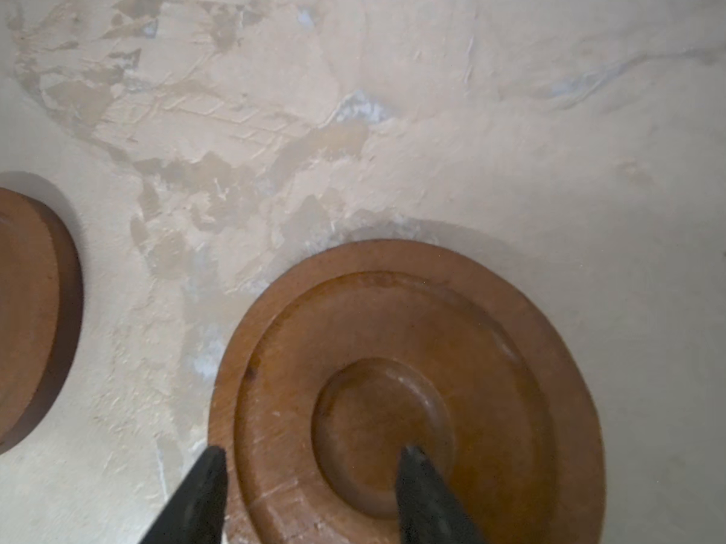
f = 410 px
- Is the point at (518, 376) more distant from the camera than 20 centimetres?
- No
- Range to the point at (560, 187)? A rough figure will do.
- Maybe 13 centimetres.
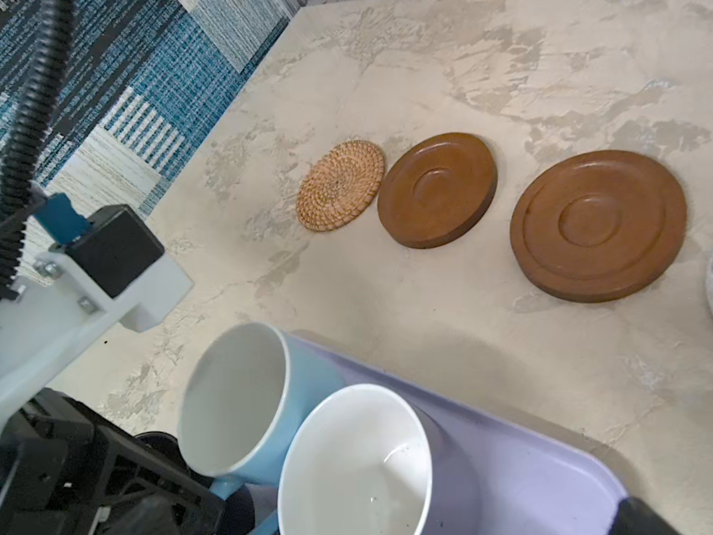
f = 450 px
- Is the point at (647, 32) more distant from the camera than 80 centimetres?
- No
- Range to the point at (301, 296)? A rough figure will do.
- Maybe 43 centimetres.
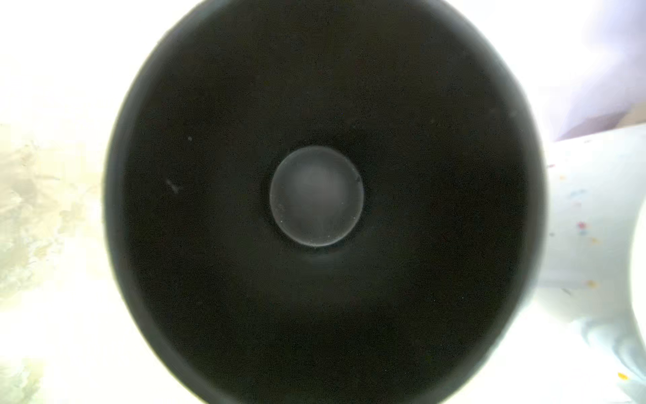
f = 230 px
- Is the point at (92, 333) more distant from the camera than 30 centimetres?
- No
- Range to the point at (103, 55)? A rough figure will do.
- Maybe 16 centimetres.
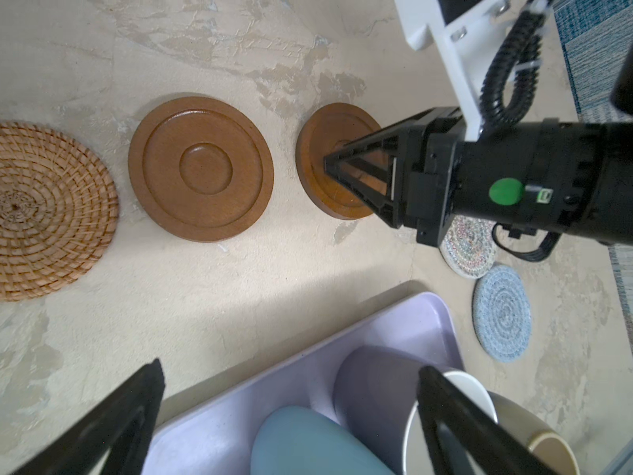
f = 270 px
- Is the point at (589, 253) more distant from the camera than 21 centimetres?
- Yes
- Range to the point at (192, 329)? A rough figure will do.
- Maybe 19 centimetres.
